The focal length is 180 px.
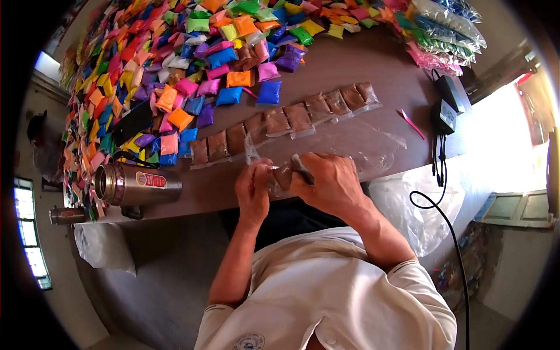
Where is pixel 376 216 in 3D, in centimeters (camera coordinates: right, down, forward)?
(14.0, 7.0, 25.5)

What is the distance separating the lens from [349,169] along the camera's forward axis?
10.07 inches

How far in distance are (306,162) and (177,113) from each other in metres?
0.345

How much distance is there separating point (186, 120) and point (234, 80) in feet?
0.502

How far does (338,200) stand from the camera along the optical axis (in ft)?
0.797

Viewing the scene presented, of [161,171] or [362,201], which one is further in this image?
[161,171]

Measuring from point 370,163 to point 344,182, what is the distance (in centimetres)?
15.9

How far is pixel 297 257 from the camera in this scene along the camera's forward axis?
1.115 ft

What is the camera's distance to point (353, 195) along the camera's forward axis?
244 mm

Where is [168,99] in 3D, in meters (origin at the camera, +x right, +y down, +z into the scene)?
(-0.305, -0.185, 0.351)

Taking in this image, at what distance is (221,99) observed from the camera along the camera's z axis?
0.379 metres

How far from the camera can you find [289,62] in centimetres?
37.9

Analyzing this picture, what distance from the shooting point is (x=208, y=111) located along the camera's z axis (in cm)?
38.0

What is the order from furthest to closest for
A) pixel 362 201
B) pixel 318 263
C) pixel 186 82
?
pixel 186 82 → pixel 318 263 → pixel 362 201

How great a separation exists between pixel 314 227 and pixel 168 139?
42.1 centimetres

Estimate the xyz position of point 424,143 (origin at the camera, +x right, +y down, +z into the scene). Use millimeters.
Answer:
(354, -76, 366)

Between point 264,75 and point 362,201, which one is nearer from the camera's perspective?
point 362,201

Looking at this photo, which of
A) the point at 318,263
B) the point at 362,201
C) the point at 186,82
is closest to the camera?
the point at 362,201

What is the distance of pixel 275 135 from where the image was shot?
36.7 centimetres

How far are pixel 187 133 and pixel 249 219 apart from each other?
0.265 metres

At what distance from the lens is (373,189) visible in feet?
1.830

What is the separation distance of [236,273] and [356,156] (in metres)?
0.356
